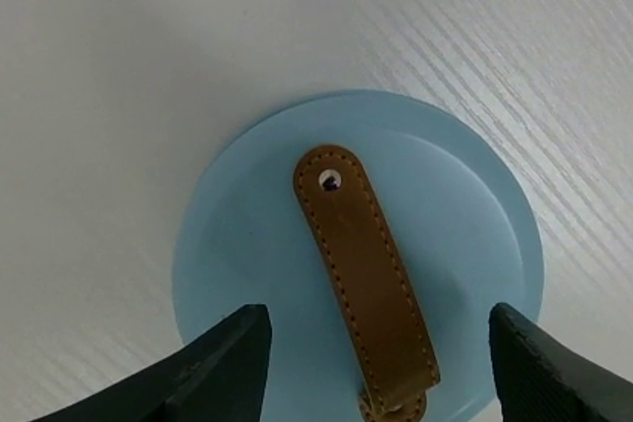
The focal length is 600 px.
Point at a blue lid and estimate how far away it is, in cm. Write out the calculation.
Pixel: (454, 205)
Edges: (243, 133), (479, 410)
Size in the image = √((479 - 243)² + (410 - 133)²) = 364 px
Actual size ≈ 10.7 cm
Distance from the camera = focal length × actual size / size in the image = 600 × 10.7 / 364 = 17.6 cm
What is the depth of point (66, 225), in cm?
17.3
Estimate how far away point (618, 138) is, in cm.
17.9
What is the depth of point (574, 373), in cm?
9.7
